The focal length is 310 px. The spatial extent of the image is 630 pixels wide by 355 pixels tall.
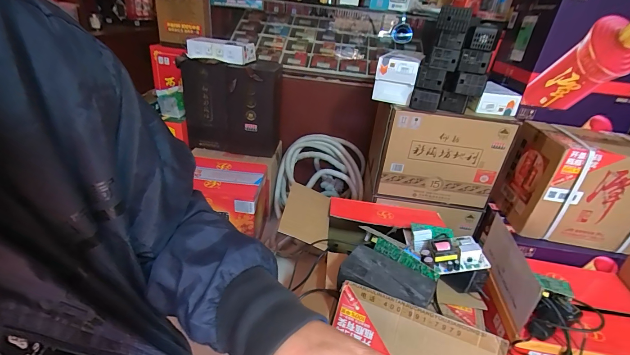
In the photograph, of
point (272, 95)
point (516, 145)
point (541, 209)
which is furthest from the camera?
point (272, 95)

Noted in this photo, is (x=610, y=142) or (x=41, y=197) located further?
(x=610, y=142)

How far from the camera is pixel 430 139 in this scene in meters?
0.969

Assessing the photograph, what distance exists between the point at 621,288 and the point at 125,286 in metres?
1.172

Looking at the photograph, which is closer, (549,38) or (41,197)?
(41,197)

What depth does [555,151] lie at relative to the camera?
831 millimetres

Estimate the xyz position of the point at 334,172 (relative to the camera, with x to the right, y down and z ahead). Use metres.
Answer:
(0.084, -0.023, 1.375)

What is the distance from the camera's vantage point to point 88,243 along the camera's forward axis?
0.710 feet

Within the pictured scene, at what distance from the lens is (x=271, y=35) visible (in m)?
1.365

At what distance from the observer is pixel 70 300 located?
0.652ft

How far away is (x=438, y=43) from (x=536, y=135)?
0.394 metres

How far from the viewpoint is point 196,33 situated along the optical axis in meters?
1.274

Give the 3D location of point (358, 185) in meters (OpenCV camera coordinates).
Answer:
(0.191, 0.034, 1.357)

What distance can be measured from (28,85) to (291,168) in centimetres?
117.7

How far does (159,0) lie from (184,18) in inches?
4.21

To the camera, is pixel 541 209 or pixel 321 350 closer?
pixel 321 350

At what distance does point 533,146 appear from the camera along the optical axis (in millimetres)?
915

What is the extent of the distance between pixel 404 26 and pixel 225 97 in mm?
707

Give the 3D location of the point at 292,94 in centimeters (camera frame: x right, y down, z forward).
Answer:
(-9.6, -35.6, 134.5)

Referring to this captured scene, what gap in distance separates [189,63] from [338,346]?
1.173 meters

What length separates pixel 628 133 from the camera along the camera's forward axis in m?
0.945

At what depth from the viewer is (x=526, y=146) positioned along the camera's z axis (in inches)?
37.14

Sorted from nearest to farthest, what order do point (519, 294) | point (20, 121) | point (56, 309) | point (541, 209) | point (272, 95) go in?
point (20, 121)
point (56, 309)
point (519, 294)
point (541, 209)
point (272, 95)
